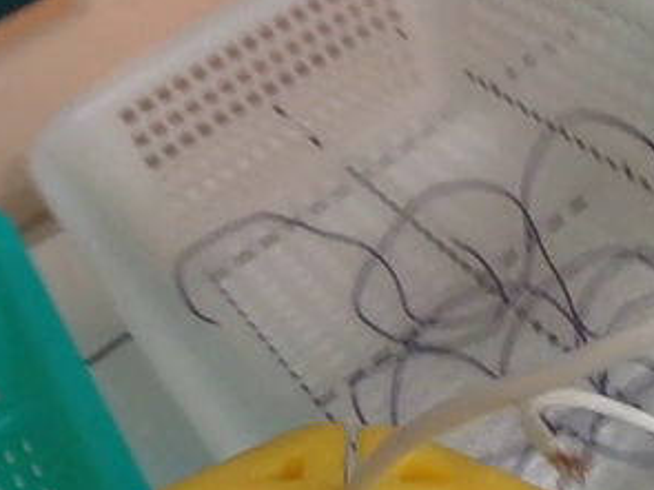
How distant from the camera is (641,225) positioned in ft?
1.388

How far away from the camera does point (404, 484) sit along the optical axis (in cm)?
8.0

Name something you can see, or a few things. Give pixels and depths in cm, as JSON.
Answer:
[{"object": "white basket", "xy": [300, 36], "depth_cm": 45.8}]

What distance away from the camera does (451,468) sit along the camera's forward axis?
8.3 cm

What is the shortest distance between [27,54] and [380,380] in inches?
10.54

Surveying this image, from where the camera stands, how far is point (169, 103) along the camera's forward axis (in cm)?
43.5

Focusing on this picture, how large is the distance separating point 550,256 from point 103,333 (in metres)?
0.227

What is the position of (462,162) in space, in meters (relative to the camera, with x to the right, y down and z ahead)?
(0.074, -0.045, 0.476)

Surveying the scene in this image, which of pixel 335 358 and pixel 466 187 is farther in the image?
pixel 466 187

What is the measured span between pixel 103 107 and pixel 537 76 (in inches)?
8.84

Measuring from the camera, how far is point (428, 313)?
41.6cm

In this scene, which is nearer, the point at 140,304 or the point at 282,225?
the point at 140,304

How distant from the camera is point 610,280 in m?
0.407

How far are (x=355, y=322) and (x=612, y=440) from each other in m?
0.127

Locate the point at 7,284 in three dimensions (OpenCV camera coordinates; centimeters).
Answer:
(-12.7, 1.5, 35.3)

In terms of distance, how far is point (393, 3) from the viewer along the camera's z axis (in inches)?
18.82

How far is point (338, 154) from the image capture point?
1.636 ft

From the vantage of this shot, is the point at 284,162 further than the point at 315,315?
Yes
